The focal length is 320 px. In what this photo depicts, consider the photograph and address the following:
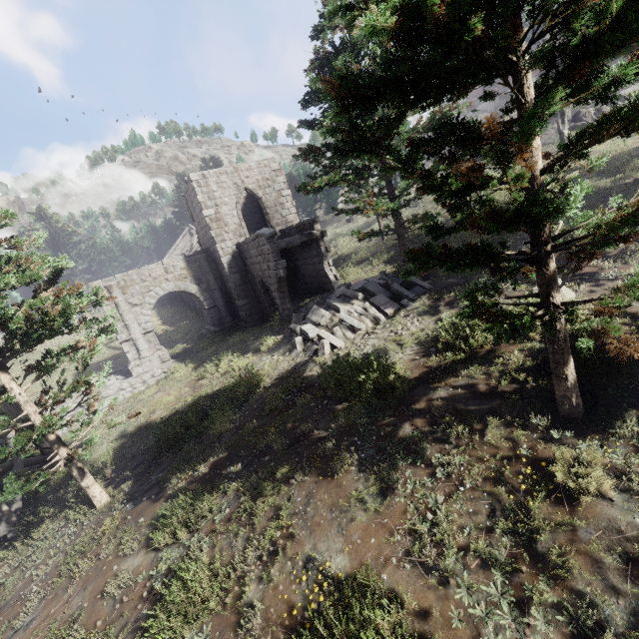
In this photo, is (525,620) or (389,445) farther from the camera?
(389,445)

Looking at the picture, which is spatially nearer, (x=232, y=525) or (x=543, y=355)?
(x=232, y=525)

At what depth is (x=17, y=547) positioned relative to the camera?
9.89 metres

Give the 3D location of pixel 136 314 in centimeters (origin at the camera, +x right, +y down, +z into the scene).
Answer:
(-1148, -34, 2002)

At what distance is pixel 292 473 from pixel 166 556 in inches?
115

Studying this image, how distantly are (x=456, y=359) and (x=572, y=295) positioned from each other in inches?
148

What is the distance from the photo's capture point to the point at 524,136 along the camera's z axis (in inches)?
110

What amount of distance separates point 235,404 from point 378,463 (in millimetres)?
7145

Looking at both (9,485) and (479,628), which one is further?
(9,485)

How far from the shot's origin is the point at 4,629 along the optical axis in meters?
6.75

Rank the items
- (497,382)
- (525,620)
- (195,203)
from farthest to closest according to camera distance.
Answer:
1. (195,203)
2. (497,382)
3. (525,620)

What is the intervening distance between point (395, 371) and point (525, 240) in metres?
9.41

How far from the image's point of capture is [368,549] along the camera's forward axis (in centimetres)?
480

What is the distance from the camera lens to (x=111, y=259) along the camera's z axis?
169 feet

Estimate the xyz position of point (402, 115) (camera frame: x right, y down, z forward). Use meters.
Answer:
(1.44, -3.52, 5.52)

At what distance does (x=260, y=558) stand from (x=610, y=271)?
11.3 m

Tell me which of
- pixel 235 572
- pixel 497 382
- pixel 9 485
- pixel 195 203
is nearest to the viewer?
pixel 235 572

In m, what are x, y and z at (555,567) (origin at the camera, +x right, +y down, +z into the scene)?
(2.83, 2.97, 3.83)

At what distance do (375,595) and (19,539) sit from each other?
1243 cm

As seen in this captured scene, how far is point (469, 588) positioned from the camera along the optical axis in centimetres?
397

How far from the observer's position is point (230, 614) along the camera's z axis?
4.76 m

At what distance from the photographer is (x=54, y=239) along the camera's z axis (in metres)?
38.8

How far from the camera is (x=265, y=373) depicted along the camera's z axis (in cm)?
1261
